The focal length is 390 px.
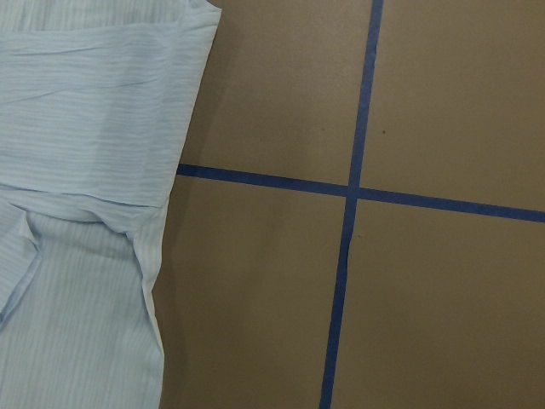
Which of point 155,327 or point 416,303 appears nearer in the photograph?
point 155,327

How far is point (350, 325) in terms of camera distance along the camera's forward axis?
1.128 ft

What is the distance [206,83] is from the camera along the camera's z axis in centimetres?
34.4

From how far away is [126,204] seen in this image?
330 mm

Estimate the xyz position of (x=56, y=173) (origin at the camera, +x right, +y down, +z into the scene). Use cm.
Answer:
(-18.2, -2.5, 33.0)

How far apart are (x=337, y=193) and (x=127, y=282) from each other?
0.195 meters

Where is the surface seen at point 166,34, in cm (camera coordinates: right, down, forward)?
(-9.3, -14.6, 34.0)

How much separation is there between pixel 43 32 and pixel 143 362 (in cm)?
29.1

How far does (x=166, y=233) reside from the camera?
337 millimetres

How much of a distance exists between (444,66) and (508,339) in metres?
0.254

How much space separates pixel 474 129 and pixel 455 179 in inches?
1.93

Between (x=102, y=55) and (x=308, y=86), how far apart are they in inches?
7.08

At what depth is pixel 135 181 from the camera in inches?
13.01

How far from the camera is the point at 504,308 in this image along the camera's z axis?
0.355 meters

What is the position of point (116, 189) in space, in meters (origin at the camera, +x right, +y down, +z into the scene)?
(-0.132, -0.011, 0.330)

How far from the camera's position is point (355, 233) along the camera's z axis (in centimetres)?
34.7

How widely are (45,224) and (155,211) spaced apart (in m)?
0.091

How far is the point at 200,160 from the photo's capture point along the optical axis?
0.341 metres

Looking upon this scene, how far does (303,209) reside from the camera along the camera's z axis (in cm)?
34.5

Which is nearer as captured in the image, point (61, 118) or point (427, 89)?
point (61, 118)
